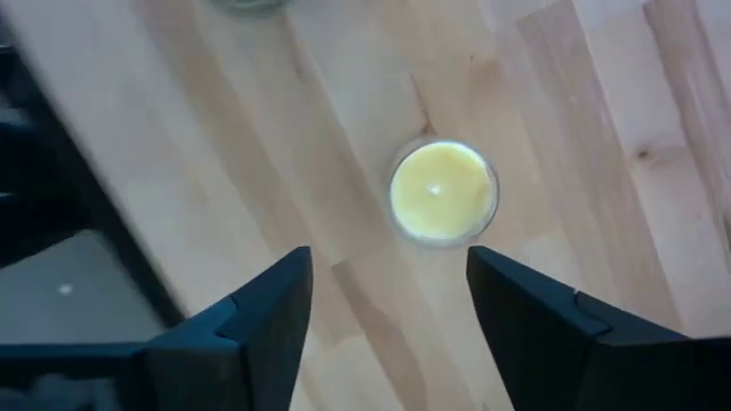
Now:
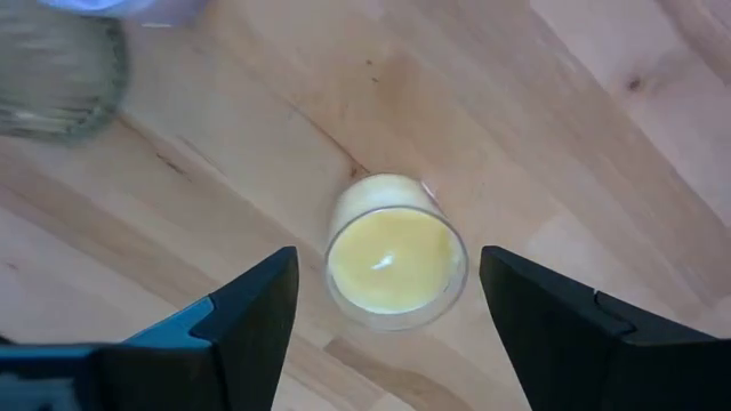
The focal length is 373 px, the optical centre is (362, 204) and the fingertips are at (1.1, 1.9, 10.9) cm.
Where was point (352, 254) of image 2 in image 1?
[411, 174]
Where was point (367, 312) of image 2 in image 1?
[401, 225]
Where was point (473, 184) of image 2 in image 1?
[505, 178]
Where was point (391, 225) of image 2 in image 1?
[448, 163]
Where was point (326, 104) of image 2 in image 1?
[428, 74]
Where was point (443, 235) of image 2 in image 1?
[483, 190]
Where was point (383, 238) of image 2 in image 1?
[438, 171]
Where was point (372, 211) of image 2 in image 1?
[443, 147]
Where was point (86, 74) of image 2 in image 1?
out of view
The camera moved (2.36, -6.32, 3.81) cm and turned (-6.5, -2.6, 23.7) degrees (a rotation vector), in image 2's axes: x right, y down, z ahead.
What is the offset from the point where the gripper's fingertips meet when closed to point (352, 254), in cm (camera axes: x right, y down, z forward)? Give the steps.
Match in image 1: (411, 174)
Lens distortion: small
Without the rotation = (411, 174) rotated by (6.5, 2.6, -23.7) degrees = (404, 110)
Disparity in y = 110 − 254 = -144 px
Pixels from centre = 110 − 204 = -94 px
Depth = (focal length × move down − pixels from centre × move ahead) ÷ disparity = (373 × (-6.32) − (-94) × 3.81) ÷ (-144) = (-2357.36 − (-358.14)) ÷ (-144) = -1999.22 ÷ (-144) = 13.9 cm
Right of the camera = (x − centre x) × depth ÷ focal length = (352 − 362) × 13.9 ÷ 373 = -0.4 cm
Down from the camera = (y − centre y) × depth ÷ focal length = (254 − 204) × 13.9 ÷ 373 = 1.9 cm
From the fingertips = (right, down, depth) − fingertips = (-0.4, 1.9, 13.9) − (1.1, 1.9, 10.9) = (-1.5, 0.0, 3.0) cm
Would closing now pinch that exact spot? no
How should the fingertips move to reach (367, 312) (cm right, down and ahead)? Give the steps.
Match in image 1: (401, 225)
Lens distortion: small
Without the rotation = (401, 225) rotated by (6.5, 2.6, -23.7) degrees = (414, 163)
Disparity in y = 163 − 312 = -149 px
Pixels from centre = 163 − 204 = -41 px
Depth = (focal length × move down − pixels from centre × move ahead) ÷ disparity = (373 × (-6.32) − (-41) × 3.81) ÷ (-149) = (-2357.36 − (-156.21)) ÷ (-149) = -2201.15 ÷ (-149) = 14.8 cm
Right of the camera = (x − centre x) × depth ÷ focal length = (367 − 362) × 14.8 ÷ 373 = 0.2 cm
Down from the camera = (y − centre y) × depth ÷ focal length = (312 − 204) × 14.8 ÷ 373 = 4.3 cm
From the fingertips = (right, down, depth) − fingertips = (0.2, 4.3, 14.8) − (1.1, 1.9, 10.9) = (-0.9, 2.4, 3.9) cm
Would closing now pinch that exact spot? no
